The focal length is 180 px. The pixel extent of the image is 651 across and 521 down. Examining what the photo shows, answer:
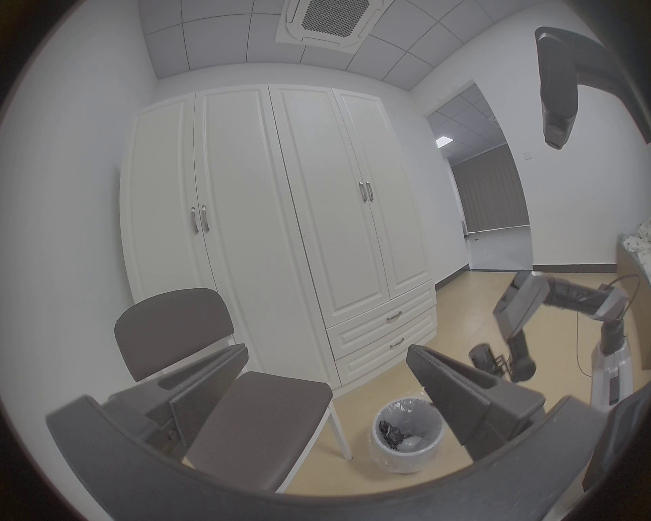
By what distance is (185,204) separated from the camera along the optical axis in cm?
58.4

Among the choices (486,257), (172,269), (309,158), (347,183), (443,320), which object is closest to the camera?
(172,269)

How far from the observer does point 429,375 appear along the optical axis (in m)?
0.061

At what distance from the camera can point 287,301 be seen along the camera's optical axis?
73.7 cm

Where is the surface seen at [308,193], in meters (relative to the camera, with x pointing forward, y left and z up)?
(0.775, 0.078, 0.313)

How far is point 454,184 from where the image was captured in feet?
16.426

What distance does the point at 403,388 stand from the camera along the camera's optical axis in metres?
0.761

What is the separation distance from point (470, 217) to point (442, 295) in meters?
5.268

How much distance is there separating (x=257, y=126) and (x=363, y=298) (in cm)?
100.4

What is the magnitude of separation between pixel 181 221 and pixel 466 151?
7582 millimetres

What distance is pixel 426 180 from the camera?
1.871 metres

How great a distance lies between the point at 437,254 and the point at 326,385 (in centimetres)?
203.5

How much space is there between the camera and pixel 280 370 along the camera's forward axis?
0.716 meters

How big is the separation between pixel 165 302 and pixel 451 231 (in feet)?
9.043

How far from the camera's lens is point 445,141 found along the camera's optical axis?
12.453 feet

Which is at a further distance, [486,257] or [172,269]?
[486,257]

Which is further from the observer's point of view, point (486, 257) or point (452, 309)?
point (486, 257)

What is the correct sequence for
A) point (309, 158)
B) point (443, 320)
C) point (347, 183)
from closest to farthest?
1. point (309, 158)
2. point (347, 183)
3. point (443, 320)

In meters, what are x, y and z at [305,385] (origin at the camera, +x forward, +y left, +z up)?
(0.450, 0.059, -0.367)

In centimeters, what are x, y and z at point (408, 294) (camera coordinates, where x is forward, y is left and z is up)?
(97.5, -48.9, -19.9)

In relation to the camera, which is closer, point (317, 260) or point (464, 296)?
point (317, 260)

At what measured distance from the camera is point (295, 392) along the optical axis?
427 mm

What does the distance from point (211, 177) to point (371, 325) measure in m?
1.038
